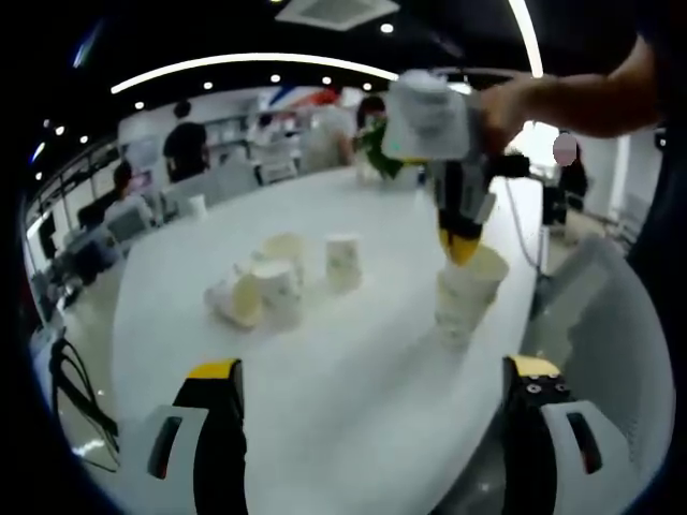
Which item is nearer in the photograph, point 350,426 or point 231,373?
point 231,373

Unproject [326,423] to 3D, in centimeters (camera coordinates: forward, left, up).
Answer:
(18.3, 3.5, -15.4)

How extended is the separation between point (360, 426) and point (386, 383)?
0.189 ft

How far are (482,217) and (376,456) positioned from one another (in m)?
0.255

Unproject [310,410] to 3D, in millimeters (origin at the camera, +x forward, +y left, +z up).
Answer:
(194, 53, -147)

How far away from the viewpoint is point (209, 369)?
0.269 ft

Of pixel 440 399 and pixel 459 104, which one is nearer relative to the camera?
pixel 459 104

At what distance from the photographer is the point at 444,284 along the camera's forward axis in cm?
24.3

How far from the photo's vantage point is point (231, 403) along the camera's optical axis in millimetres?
64

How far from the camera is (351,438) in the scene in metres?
0.170

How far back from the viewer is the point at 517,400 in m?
0.062

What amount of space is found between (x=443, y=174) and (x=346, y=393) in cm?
25.4

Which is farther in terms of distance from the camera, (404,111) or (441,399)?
(441,399)

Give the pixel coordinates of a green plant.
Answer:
(378, 150)

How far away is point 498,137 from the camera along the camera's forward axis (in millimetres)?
165

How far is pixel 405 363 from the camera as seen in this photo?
244mm

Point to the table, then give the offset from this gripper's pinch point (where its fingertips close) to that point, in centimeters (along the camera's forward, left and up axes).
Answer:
[354,376], offset (10.7, 0.7, -7.2)

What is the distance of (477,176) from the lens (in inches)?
7.36

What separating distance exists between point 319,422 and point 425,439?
104mm
